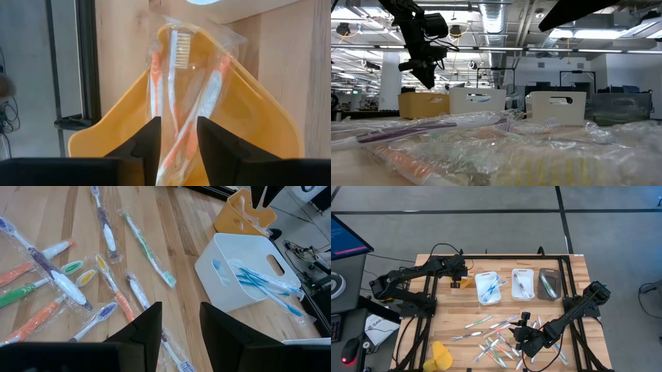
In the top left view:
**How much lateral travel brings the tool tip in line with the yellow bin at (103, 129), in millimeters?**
Left 88 mm

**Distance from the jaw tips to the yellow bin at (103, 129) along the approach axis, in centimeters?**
8.2 cm

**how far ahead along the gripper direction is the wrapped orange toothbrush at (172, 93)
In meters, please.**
0.035 m

